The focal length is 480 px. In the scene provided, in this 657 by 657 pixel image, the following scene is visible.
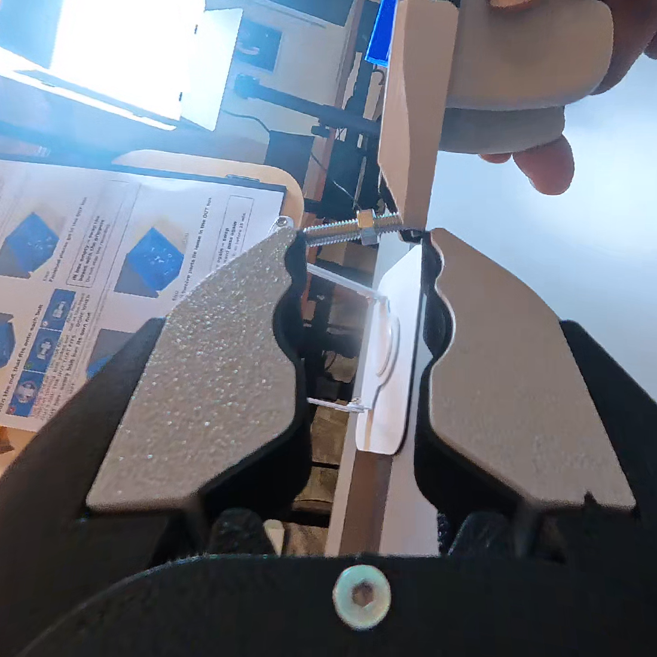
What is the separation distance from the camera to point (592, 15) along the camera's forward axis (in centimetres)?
10.9

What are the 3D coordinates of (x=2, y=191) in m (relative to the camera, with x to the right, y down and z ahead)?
(-0.369, -0.162, 0.566)

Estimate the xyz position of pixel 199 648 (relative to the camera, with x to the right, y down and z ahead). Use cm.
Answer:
(-1.2, 3.0, 5.2)

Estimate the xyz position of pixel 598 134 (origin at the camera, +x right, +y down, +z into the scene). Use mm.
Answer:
(162, -116, 263)

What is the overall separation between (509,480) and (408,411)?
1.366 feet

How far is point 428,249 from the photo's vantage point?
0.115 metres

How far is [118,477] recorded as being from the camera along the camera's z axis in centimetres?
7.1

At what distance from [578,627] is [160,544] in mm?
47

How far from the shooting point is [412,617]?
52mm

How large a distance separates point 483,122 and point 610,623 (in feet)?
0.442

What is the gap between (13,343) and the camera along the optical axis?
1.692ft

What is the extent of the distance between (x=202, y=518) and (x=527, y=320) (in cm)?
6.5

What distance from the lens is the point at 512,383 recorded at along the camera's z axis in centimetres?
7.9

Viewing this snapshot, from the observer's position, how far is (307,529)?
402.4cm

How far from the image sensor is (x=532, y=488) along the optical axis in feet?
0.216

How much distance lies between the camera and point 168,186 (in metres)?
0.541
